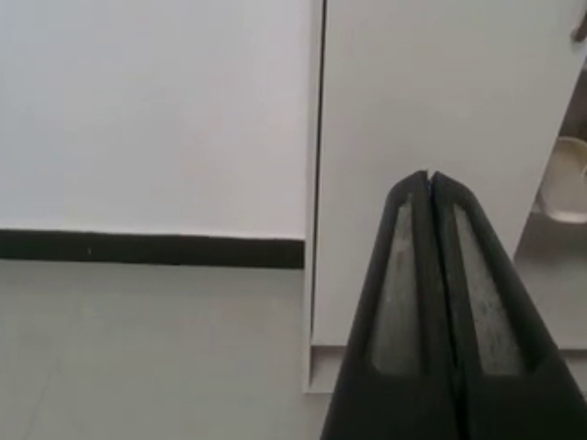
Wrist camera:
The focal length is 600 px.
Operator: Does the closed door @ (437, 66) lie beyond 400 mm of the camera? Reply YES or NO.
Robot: YES
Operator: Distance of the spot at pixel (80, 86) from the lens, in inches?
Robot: It's about 37.5 in away.
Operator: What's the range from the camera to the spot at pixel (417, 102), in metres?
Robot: Close to 0.589 m.
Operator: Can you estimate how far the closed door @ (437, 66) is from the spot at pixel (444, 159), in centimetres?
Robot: About 11.4 cm.
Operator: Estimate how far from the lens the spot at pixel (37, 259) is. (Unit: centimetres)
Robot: The spot at pixel (37, 259) sits about 119.6 cm away.
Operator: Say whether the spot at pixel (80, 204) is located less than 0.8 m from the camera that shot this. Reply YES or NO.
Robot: NO
